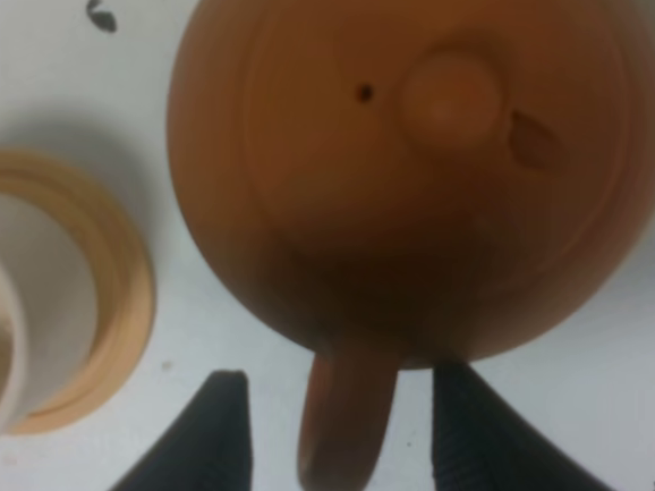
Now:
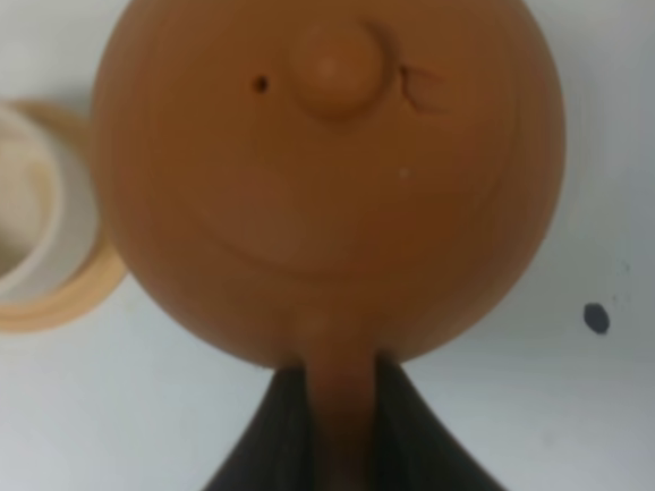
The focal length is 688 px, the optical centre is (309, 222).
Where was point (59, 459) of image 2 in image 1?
out of view
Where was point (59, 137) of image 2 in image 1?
[20, 193]
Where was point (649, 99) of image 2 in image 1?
out of view
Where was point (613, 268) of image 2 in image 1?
out of view
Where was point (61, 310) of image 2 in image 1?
[96, 390]
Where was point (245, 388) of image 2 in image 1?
hidden
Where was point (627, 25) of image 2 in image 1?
out of view
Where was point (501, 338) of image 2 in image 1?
[646, 283]
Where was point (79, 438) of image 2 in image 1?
out of view
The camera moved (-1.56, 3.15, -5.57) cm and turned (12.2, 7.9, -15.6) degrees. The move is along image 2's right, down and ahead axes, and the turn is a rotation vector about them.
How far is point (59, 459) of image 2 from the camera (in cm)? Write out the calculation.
Match in image 1: out of view, so can't triangulate
Depth by eye ≈ 21.2 cm
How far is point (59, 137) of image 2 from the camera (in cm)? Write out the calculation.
Match in image 1: (20, 193)
Lens distortion: small
Without the rotation = (20, 193) rotated by (-12.2, -7.9, 15.6) degrees = (-99, 246)
Disparity in x = -99 − 59 = -158 px
Pixels from centre = -99 − 309 = -408 px
Depth = (focal length × move right − pixels from centre × move ahead) ÷ disparity = (688 × (-1.56) − (-408) × (-5.57)) ÷ (-158) = (-1073.28 − 2272.56) ÷ (-158) = -3345.84 ÷ (-158) = 21.2 cm
